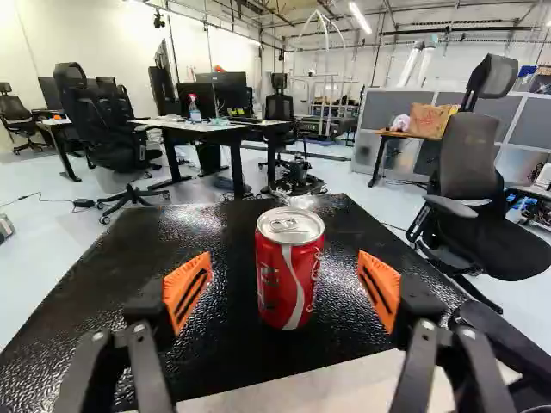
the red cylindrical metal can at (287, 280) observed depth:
157 mm
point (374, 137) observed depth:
3066 mm
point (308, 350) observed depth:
178 mm
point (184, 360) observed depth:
167 mm
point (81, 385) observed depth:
83 mm
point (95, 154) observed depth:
1580 mm
